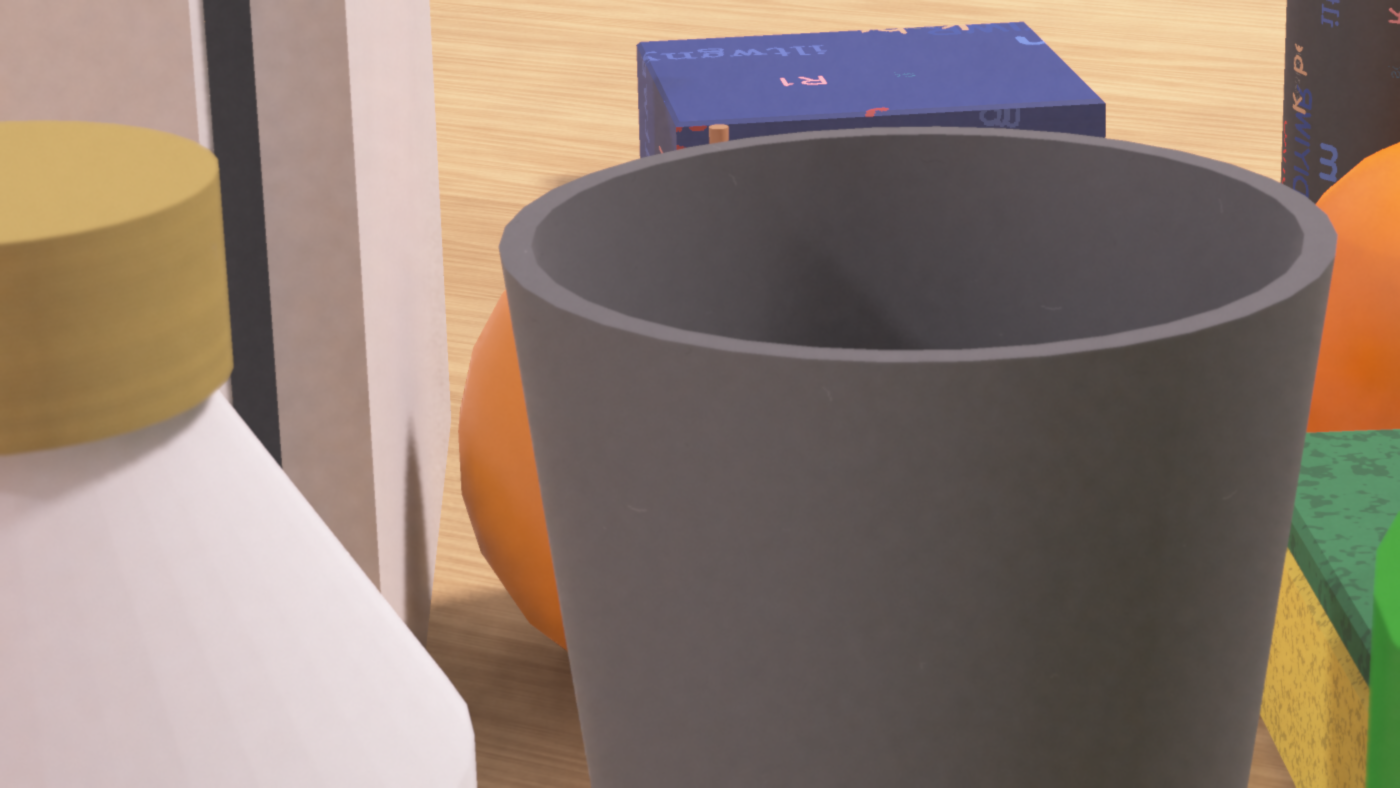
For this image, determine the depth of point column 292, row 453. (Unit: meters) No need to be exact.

0.38 metres.

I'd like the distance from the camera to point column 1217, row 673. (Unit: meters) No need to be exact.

0.30 metres.

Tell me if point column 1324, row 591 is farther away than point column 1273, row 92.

No.

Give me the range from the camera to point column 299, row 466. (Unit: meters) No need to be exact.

0.38 metres.

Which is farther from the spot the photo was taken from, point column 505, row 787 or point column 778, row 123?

Point column 778, row 123.

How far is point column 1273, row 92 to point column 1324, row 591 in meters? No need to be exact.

0.38 metres.

